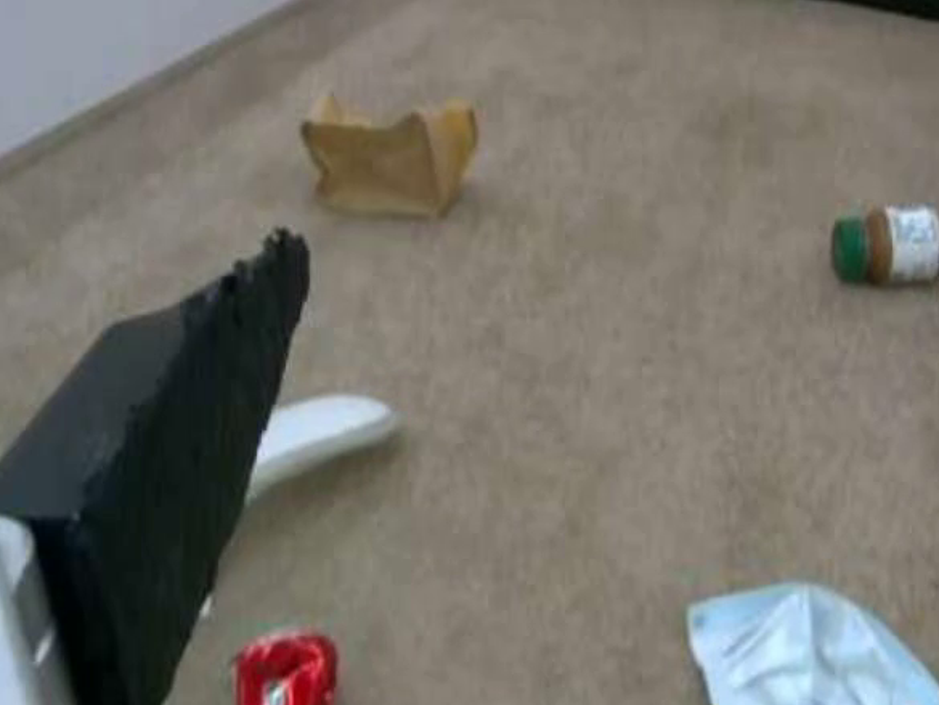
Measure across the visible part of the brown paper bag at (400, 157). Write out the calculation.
Actual span: about 16.4 cm
Edges: (308, 155), (473, 160)
Apparent span = sqrt((473 - 308)^2 + (160 - 155)^2) = 165 px
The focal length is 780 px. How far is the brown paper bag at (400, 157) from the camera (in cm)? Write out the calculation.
Depth = focal length * actual span / apparent span = 780 * 16.4 / 165 = 77.5 cm
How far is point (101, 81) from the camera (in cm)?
93.1
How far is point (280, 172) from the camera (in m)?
0.86
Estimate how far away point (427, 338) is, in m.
0.66
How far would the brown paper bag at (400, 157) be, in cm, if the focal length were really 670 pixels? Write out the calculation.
Depth = focal length * actual span / apparent span = 670 * 16.4 / 165 = 66.6 cm
